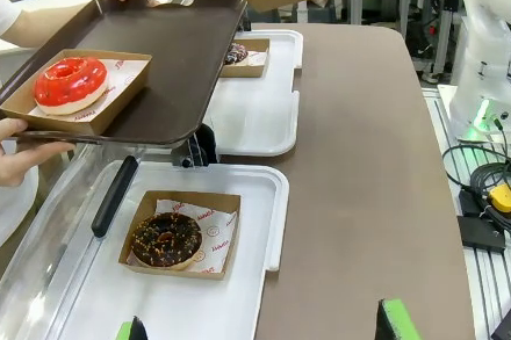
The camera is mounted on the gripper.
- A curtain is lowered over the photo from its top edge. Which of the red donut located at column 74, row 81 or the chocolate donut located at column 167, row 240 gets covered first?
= the red donut
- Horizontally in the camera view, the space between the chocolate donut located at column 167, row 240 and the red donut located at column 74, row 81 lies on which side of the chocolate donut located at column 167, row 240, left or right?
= left
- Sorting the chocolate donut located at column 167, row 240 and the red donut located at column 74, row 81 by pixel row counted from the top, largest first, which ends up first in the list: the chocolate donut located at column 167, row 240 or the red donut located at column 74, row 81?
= the chocolate donut
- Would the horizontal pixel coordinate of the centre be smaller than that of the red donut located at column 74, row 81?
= no
